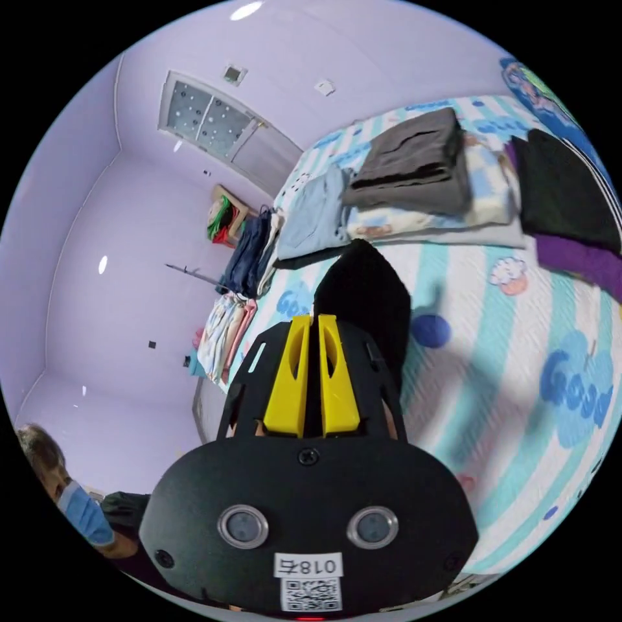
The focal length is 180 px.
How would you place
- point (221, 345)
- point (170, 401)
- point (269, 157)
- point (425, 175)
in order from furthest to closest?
point (170, 401), point (269, 157), point (221, 345), point (425, 175)

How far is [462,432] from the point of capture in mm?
167

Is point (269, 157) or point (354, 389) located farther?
point (269, 157)

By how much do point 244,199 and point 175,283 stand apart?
1.191m

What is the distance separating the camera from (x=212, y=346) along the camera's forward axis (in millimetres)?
604

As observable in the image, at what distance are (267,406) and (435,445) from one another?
0.262 meters

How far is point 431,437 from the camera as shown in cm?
19.2

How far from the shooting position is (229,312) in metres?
0.621

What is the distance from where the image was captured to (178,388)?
191.3 centimetres

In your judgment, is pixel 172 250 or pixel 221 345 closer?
pixel 221 345

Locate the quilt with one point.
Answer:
[519,363]

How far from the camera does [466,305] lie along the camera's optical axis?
21.6 cm

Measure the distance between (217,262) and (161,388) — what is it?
174.9 centimetres

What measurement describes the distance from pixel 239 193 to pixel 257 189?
270mm

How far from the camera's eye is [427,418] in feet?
0.681

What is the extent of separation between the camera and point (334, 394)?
7.0 cm

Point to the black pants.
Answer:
(363, 304)

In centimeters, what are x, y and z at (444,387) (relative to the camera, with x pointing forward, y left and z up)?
(20.8, -18.2, -9.6)

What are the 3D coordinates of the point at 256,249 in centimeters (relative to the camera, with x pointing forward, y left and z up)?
(59.3, 19.9, 23.6)
